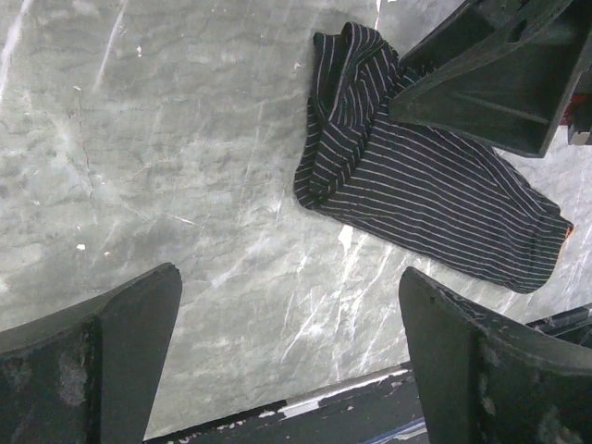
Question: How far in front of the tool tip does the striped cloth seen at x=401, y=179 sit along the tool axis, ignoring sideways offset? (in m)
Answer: 0.097 m

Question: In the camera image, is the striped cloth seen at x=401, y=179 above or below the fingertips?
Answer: Above

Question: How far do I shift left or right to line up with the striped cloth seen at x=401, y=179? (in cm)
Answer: Right: 6.5 cm

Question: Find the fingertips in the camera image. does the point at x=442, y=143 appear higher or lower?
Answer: Higher

